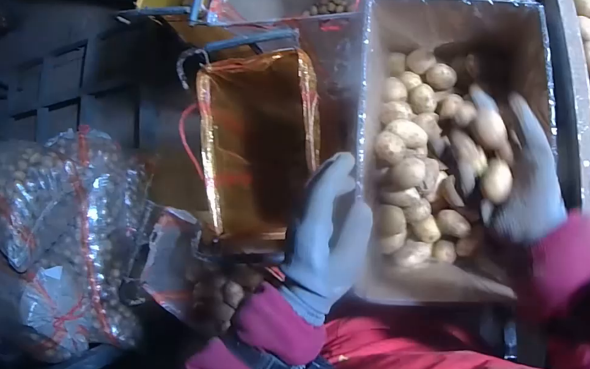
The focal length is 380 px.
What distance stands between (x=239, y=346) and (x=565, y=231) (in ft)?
1.061

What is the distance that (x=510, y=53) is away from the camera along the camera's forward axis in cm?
48.4

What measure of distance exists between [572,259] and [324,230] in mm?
226

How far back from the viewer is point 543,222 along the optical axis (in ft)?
0.919

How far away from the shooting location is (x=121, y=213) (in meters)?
1.057

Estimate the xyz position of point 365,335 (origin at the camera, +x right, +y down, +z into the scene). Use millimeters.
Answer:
(89, 213, 491)

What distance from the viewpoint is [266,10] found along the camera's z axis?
2.824 ft

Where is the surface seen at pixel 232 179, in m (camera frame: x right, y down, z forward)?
(-0.115, -0.007, 0.690)

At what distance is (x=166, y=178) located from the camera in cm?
135.3

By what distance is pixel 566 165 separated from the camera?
35.9 cm

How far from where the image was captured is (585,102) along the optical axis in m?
0.341

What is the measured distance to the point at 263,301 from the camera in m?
0.355

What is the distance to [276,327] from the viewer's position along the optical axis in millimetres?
340

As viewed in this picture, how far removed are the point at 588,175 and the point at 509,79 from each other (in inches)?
10.30

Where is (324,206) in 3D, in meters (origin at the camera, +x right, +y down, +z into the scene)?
(0.028, 0.021, 0.356)
